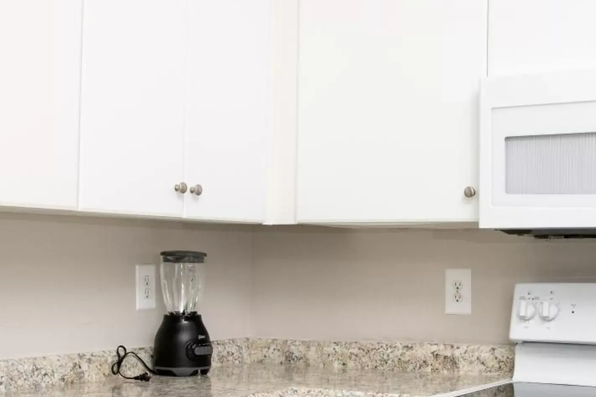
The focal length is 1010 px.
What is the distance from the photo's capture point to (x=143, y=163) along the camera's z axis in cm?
239

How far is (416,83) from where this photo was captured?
2.58 meters

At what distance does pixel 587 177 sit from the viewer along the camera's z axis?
2.29 meters

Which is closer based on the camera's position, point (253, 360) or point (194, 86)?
point (194, 86)

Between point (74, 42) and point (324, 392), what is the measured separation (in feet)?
3.16

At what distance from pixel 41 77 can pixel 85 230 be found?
602mm

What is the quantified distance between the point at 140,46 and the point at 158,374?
861 mm

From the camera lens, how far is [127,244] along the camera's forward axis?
279cm

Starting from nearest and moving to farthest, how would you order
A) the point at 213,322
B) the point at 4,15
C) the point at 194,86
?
the point at 4,15 → the point at 194,86 → the point at 213,322

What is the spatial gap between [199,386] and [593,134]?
3.62 ft

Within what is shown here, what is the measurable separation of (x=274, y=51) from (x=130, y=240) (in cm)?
65

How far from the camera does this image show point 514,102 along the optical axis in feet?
7.82

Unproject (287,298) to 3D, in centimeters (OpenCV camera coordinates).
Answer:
(-3, 31, 314)

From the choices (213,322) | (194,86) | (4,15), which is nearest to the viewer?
(4,15)

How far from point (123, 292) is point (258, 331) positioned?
57 cm

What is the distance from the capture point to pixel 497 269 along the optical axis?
276 centimetres

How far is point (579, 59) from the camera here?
2356mm

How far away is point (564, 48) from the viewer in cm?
238

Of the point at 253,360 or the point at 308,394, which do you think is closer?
the point at 308,394

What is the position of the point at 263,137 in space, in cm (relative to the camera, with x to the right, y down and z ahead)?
(-9, -16, 277)

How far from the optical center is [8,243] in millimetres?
2459

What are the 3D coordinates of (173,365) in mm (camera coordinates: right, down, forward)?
(-325, 437, 2656)
